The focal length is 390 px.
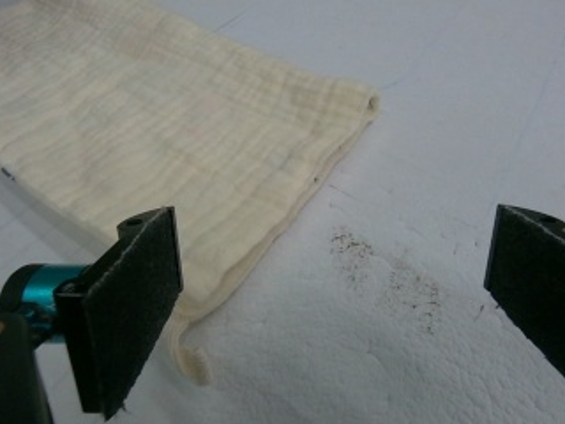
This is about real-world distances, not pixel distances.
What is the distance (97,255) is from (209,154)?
0.226 ft

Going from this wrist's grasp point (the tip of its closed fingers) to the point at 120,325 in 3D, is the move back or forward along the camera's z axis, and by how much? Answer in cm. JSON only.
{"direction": "back", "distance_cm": 4.0}

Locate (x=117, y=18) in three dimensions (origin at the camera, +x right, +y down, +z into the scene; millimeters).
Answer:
(-110, -130, 258)

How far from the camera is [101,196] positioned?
17.6cm

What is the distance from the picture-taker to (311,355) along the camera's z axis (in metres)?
0.130

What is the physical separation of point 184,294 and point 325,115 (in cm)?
11.2

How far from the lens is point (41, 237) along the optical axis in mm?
167

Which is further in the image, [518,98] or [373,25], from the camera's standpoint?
[373,25]

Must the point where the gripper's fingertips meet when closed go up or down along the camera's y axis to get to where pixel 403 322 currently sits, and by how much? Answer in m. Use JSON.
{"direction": "down", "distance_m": 0.033}

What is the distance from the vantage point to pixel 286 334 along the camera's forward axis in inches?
5.32

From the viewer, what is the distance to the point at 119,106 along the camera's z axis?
0.219m

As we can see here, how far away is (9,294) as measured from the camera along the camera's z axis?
0.241 feet

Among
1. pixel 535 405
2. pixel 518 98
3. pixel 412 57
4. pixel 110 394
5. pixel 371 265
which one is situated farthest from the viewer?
pixel 412 57

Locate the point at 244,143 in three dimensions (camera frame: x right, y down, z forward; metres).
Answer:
(-0.019, -0.034, 0.195)

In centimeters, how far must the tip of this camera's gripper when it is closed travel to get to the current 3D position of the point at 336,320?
4.2

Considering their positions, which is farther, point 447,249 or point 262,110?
point 262,110

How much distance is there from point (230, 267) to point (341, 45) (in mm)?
176

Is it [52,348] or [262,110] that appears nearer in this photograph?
[52,348]

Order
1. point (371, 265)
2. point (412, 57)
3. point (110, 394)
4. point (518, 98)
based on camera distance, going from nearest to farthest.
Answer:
point (110, 394) < point (371, 265) < point (518, 98) < point (412, 57)

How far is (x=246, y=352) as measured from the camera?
13.2 cm

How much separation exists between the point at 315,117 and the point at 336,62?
0.061 m

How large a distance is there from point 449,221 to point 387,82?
0.101 m

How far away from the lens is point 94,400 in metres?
0.066

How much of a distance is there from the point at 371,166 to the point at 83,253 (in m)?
0.132

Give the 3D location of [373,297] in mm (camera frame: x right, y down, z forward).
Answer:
(34, 32, 141)

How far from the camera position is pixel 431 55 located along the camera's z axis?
0.774 feet

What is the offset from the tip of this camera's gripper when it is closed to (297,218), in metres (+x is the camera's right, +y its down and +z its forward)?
(-0.005, -0.004, 0.054)
